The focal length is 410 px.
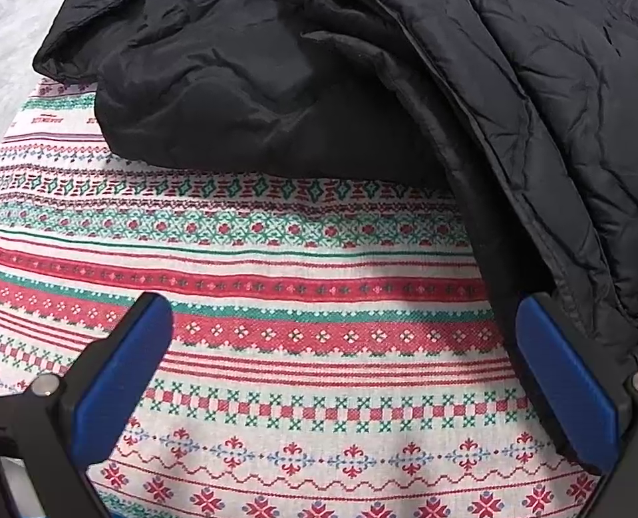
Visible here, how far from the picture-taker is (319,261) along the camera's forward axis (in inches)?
8.02

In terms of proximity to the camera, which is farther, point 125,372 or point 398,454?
point 398,454

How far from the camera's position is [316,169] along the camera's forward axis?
203mm

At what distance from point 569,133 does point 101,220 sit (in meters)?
0.247

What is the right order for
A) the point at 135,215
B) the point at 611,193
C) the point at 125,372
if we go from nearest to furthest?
the point at 125,372
the point at 611,193
the point at 135,215

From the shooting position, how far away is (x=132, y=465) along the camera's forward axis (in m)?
0.162

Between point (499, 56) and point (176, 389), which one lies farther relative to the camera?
point (176, 389)

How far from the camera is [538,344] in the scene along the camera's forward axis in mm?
92

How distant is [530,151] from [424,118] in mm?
44

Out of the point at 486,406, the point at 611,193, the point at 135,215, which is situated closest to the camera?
the point at 611,193

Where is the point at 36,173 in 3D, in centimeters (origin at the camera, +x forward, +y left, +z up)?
(23.6, 20.2, 5.0)

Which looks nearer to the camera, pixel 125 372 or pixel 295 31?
pixel 125 372

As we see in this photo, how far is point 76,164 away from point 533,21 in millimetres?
290

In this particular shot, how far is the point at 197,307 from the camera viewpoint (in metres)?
0.196

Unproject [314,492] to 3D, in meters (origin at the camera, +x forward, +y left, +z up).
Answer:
(0.157, 0.003, -0.102)

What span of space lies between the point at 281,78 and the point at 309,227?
0.077 meters

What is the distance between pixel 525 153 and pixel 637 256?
7.2 centimetres

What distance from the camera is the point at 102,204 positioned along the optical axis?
0.731 feet

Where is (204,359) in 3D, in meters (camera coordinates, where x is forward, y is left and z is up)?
(0.184, 0.053, -0.048)

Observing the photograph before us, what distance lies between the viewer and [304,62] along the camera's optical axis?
187 millimetres

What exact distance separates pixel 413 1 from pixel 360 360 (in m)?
0.159

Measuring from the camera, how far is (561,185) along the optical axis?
137 mm

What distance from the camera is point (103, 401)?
0.242 ft
